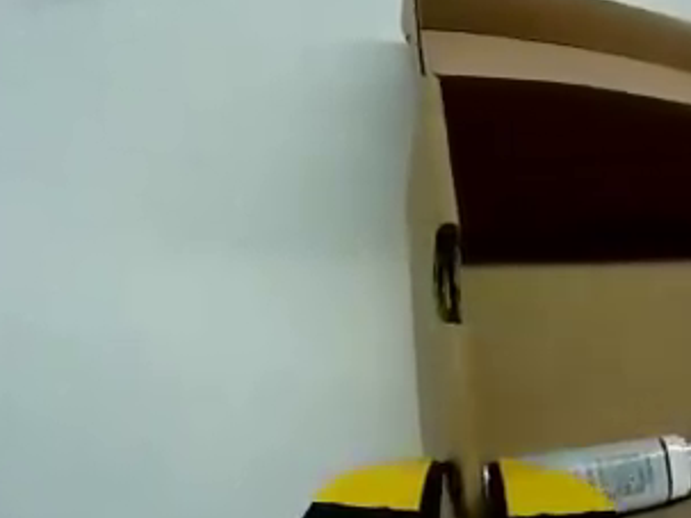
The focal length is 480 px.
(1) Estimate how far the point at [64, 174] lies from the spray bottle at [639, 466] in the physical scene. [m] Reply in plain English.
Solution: The distance from the spray bottle at [639, 466] to the point at [64, 174] is 0.33 m.
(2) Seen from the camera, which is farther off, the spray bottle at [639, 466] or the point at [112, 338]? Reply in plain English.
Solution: Looking at the spray bottle at [639, 466] and the point at [112, 338], the one further back is the point at [112, 338].
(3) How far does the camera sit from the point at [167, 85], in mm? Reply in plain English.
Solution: Measured from the camera, the point at [167, 85] is 293 mm away.
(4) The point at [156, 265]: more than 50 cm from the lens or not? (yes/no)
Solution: No
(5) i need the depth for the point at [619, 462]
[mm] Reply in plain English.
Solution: The point at [619, 462] sits 142 mm from the camera.
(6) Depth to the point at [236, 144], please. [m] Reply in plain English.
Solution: The camera is separated from the point at [236, 144] by 0.26 m.
